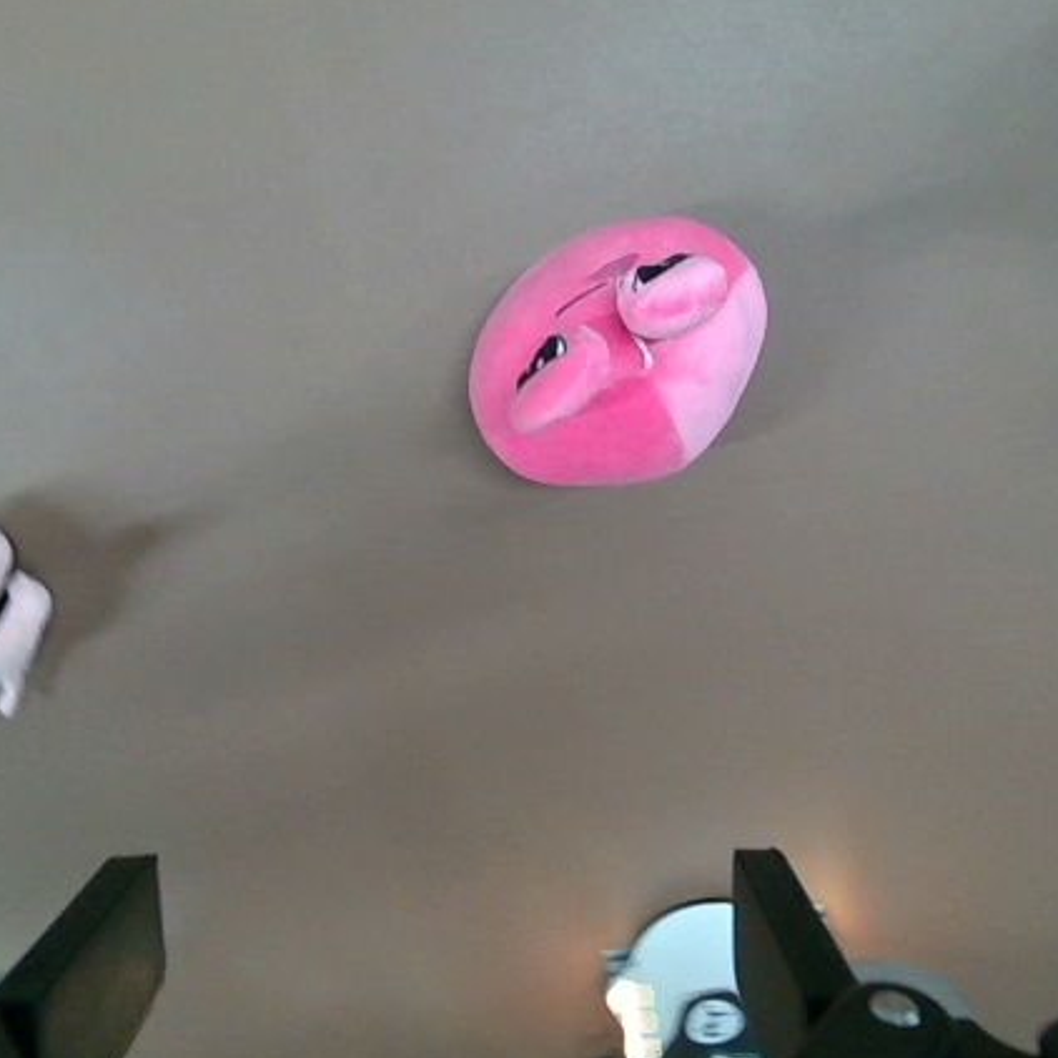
The physical width of the toy near (615, 357) comes out to 17 centimetres.
